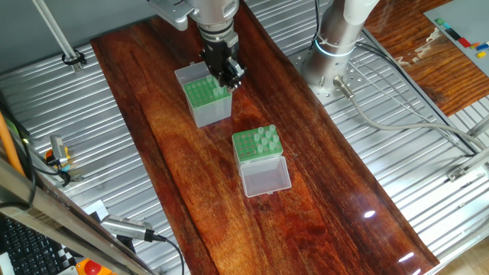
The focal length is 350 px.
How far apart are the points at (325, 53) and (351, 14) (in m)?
0.172
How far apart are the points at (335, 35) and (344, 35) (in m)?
0.026
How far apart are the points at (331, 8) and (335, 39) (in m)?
0.090
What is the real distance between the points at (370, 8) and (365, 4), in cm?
3.7
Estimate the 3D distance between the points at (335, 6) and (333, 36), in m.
0.093
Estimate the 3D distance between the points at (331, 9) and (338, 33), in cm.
7.0
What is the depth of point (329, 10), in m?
0.981
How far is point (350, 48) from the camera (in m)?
1.067
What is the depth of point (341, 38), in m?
1.014
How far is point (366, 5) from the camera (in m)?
0.911
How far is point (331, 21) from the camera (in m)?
0.985
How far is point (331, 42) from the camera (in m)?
1.039
